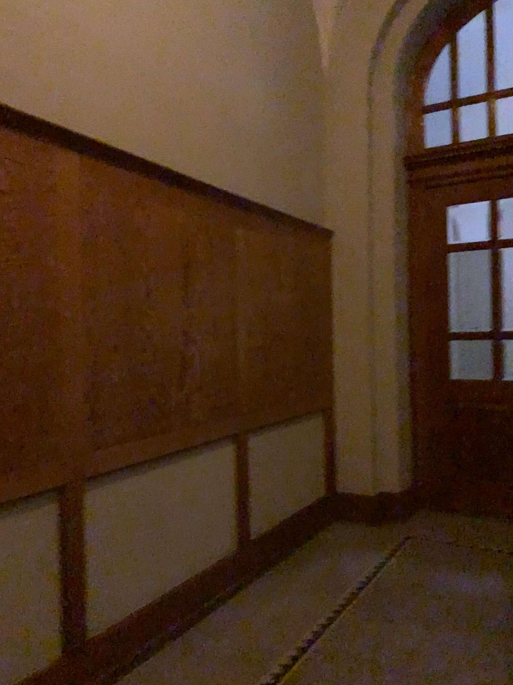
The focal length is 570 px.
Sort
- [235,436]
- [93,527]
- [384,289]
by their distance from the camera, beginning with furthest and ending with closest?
[384,289]
[235,436]
[93,527]

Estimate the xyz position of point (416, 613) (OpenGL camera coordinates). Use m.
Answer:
(0.83, -1.42, -2.92)

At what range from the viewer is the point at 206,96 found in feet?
10.5

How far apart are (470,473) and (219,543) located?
7.33 ft

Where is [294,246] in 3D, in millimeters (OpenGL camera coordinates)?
(277, 638, -4086)

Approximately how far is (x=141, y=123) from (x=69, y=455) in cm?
157

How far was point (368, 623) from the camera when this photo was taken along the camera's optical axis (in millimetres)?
2811

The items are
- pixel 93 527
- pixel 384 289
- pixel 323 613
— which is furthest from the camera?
pixel 384 289

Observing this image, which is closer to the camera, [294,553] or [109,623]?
[109,623]

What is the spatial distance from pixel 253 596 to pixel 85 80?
8.88 ft

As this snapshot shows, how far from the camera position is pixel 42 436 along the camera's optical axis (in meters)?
2.13

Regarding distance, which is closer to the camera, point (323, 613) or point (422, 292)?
point (323, 613)

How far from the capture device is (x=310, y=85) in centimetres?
432

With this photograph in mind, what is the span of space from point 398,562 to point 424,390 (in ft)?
4.98

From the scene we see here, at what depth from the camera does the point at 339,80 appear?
173 inches

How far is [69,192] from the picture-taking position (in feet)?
7.43

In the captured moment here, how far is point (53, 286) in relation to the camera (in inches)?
86.1

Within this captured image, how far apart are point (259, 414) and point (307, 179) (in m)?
1.85

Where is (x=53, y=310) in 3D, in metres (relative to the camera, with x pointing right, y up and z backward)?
(-0.78, 0.09, -2.18)

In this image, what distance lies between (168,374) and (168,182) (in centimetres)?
96

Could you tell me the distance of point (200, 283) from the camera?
306 cm

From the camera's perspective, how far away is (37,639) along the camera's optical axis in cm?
213

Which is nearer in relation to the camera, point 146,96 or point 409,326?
point 146,96
